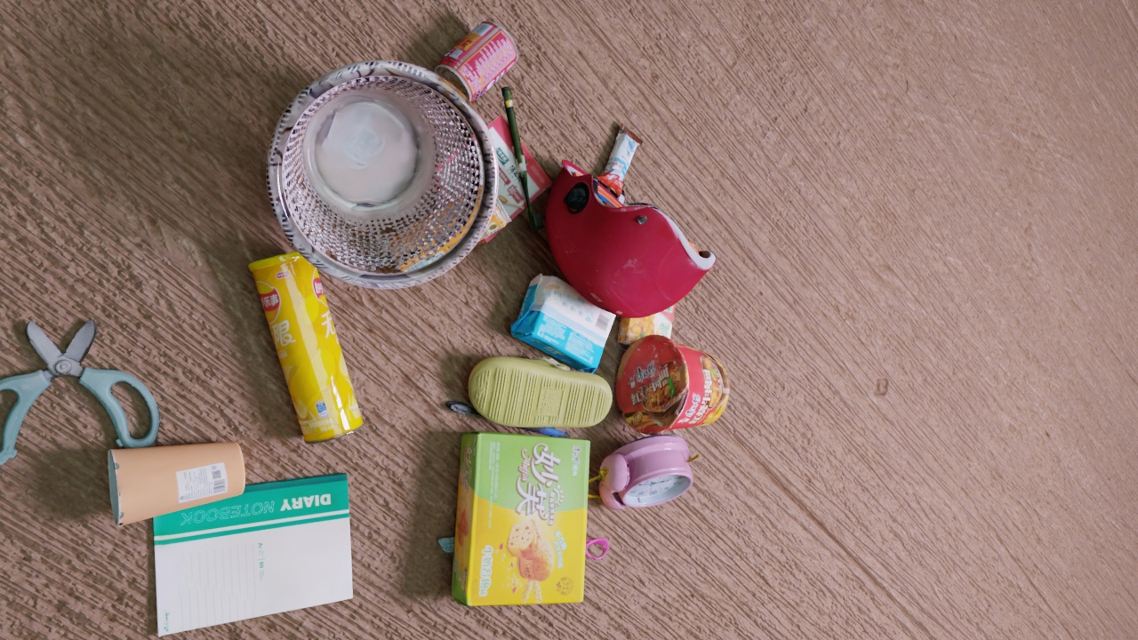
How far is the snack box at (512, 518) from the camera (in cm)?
103.5
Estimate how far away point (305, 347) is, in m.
0.89
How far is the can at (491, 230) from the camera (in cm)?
98.6
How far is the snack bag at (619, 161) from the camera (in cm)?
116.3
